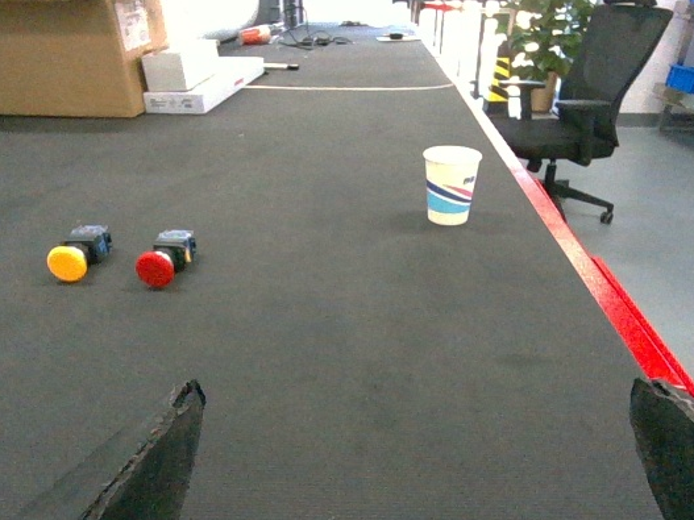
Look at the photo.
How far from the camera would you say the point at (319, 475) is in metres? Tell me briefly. It's roughly 0.35 meters from the lens.
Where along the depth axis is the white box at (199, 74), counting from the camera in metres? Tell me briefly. Around 1.28 meters.
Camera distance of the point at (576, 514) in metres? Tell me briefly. Approximately 0.32 meters.
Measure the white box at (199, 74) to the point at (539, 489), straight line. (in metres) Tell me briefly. approx 1.21 meters
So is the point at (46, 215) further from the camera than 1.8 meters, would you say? No
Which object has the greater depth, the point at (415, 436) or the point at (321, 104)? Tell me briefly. The point at (321, 104) is the farther one.
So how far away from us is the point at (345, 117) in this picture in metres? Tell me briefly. It's 1.20 meters away.
